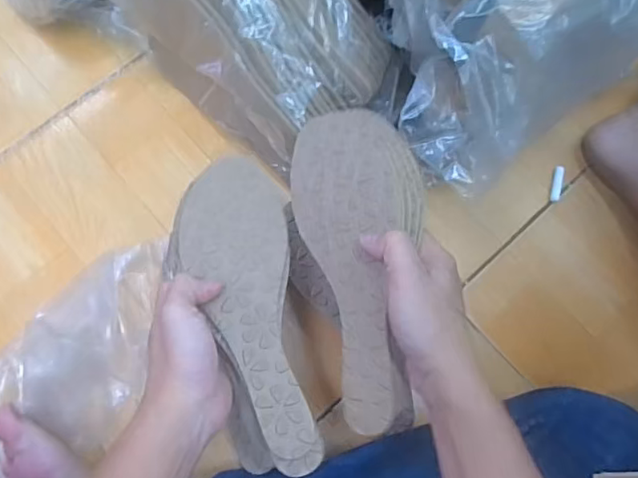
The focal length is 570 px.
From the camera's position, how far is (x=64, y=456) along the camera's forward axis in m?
0.459

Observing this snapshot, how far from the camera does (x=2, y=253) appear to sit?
0.545 meters

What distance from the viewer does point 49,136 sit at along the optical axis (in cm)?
58.4

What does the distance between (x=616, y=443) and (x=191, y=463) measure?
0.266 m

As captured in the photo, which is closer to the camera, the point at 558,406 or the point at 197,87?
the point at 558,406

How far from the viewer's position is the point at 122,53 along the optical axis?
1.986 ft

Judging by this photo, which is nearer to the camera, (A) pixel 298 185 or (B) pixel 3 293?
(A) pixel 298 185

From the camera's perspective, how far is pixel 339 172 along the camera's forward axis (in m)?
0.417

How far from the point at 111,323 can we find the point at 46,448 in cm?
11.1

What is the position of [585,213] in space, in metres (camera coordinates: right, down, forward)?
(0.272, -0.026, 0.583)

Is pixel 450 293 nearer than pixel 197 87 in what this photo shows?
Yes

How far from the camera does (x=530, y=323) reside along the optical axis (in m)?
0.554

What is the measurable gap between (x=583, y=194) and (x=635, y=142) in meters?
0.069

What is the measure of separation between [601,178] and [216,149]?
0.396 meters

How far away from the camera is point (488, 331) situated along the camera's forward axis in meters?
0.555

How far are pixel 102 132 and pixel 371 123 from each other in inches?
12.05

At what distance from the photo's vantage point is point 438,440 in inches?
14.13

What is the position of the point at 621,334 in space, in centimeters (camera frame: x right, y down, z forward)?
(28.9, 9.1, 54.6)

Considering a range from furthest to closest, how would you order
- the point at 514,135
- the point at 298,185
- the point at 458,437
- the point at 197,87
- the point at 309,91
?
1. the point at 197,87
2. the point at 309,91
3. the point at 298,185
4. the point at 514,135
5. the point at 458,437

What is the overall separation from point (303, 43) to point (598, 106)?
0.348 meters

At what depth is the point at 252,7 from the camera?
0.473 metres

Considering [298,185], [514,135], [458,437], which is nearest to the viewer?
[458,437]

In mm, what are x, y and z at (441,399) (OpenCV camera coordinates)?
(75, 99, 351)
